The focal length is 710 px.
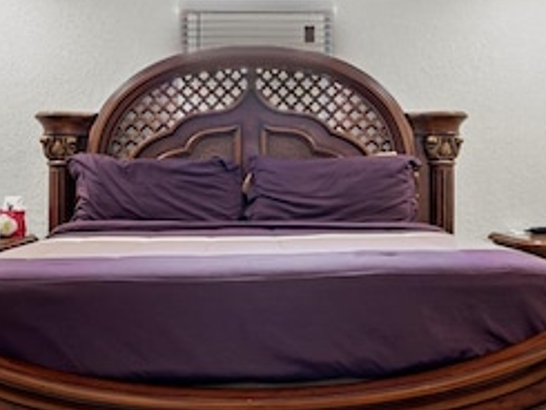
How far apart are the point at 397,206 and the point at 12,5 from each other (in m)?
2.42

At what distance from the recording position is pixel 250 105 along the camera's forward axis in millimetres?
3583

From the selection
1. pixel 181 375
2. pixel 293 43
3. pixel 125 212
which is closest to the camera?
pixel 181 375

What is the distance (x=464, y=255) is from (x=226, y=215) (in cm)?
150

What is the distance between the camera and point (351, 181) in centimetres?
321

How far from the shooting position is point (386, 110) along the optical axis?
3.58 meters

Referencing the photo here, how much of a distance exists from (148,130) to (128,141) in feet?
0.39

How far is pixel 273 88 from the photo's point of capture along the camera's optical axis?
11.9ft

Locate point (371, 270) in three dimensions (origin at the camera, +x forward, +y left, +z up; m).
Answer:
(1.69, -0.23, -0.15)

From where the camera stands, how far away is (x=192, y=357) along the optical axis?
5.30 ft

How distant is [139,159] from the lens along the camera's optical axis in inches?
138

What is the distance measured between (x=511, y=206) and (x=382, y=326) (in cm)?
263

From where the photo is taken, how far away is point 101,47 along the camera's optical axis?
3931mm

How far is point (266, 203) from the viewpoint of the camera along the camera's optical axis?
3.18 meters

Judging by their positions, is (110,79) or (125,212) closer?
(125,212)

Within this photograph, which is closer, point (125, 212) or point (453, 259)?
point (453, 259)

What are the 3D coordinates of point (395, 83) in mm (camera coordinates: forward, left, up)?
(3979, -691, 690)

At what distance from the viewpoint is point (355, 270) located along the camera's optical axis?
5.57 feet

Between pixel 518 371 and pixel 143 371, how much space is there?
84 cm

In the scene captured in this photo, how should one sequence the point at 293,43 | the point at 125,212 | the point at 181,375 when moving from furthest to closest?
the point at 293,43, the point at 125,212, the point at 181,375

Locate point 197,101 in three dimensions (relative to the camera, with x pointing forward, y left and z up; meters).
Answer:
(3.63, 0.39, 0.54)

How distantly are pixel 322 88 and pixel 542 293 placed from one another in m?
2.13
